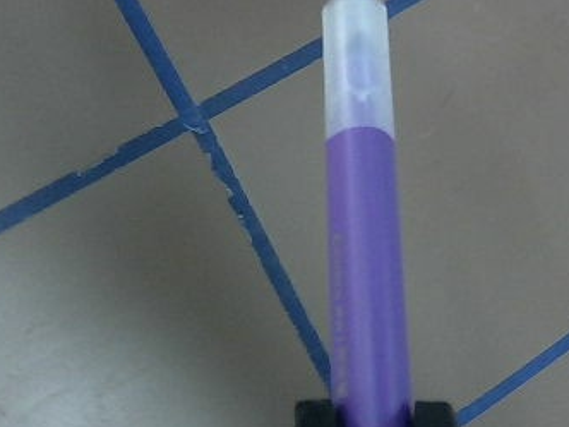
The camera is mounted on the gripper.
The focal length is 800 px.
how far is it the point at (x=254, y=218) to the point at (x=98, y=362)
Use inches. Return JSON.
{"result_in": 4.3}
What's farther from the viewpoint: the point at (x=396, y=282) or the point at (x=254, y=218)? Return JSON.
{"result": "point at (x=254, y=218)"}
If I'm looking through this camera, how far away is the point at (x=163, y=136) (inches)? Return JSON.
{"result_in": 16.0}
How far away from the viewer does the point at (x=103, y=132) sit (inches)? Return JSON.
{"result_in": 15.6}
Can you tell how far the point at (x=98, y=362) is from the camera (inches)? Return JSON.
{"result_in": 16.9}
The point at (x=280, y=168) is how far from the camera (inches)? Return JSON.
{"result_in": 16.9}
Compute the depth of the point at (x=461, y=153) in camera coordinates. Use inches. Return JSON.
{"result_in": 18.0}
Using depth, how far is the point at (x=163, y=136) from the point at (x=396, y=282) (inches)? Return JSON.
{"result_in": 10.4}
